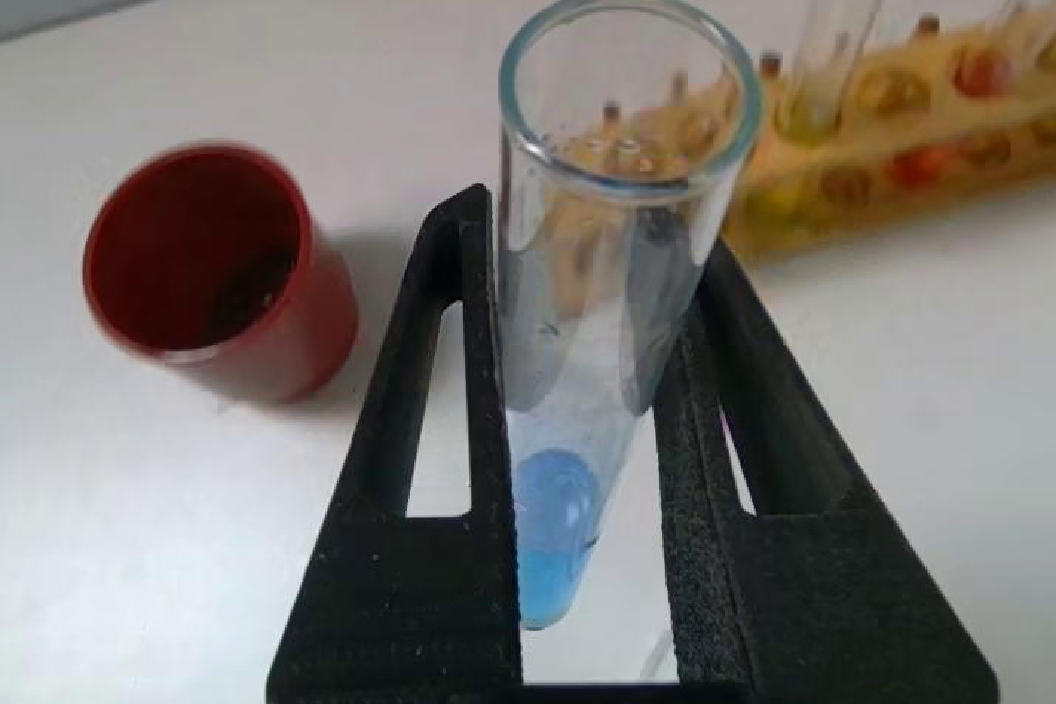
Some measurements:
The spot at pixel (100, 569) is 0.000 m above the table.
